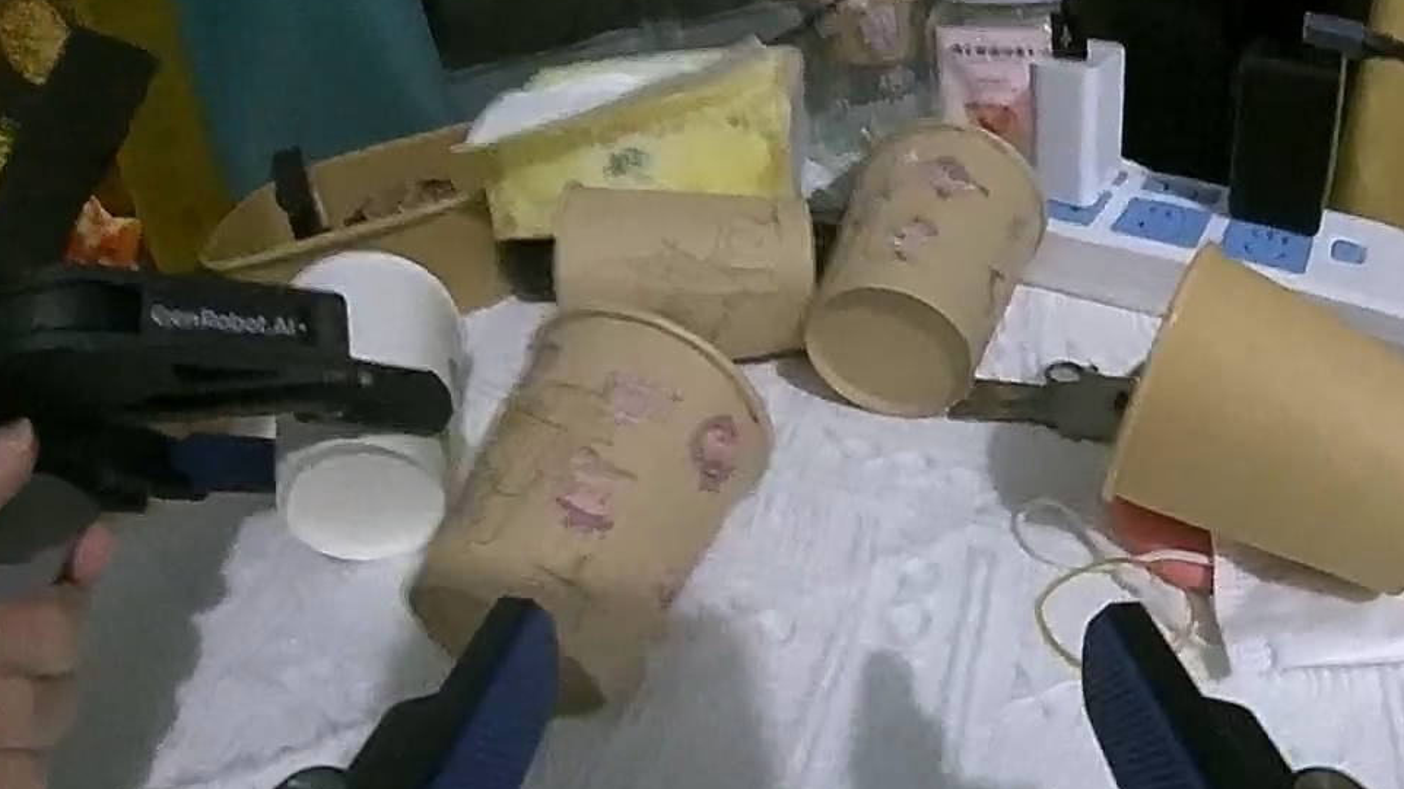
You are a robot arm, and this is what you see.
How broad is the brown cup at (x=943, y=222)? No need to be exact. The true width of the brown cup at (x=943, y=222) is 57 mm.
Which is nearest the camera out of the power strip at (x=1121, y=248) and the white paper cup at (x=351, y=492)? Weighing the power strip at (x=1121, y=248) against the white paper cup at (x=351, y=492) for camera distance, the nearer is the white paper cup.
